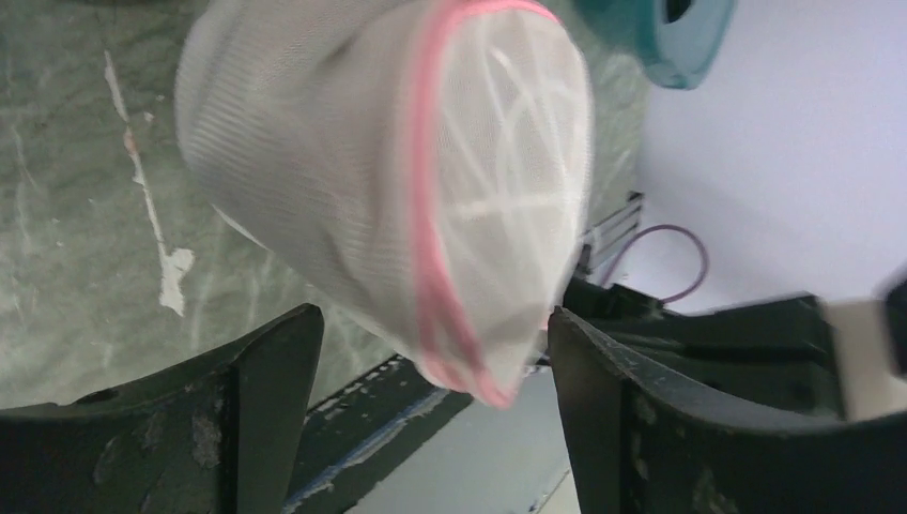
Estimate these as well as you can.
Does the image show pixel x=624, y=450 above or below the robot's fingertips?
Below.
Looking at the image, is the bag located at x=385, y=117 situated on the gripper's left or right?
Left.
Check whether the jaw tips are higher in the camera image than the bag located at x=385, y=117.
No.
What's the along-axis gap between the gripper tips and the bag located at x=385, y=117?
2.1cm.
